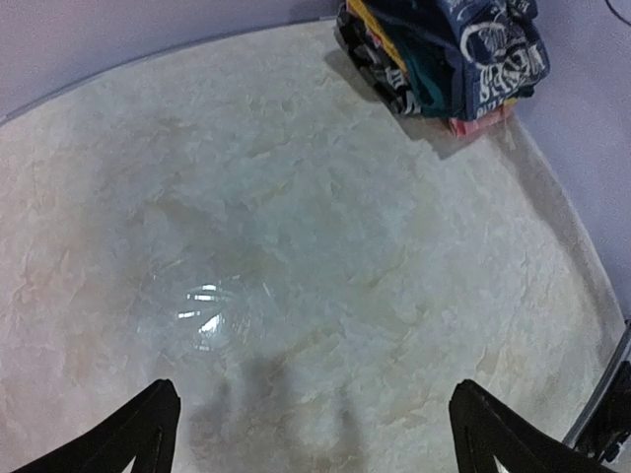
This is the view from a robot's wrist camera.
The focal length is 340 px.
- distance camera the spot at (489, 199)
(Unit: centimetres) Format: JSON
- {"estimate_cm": 39.7}
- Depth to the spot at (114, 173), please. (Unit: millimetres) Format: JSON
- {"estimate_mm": 294}
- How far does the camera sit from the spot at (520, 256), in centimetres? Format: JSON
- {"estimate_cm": 38.0}
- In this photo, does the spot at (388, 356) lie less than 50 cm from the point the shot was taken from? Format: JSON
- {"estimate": true}
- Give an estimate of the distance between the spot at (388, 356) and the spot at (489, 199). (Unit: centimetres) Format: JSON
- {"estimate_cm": 24.6}
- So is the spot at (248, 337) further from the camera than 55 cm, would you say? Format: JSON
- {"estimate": false}
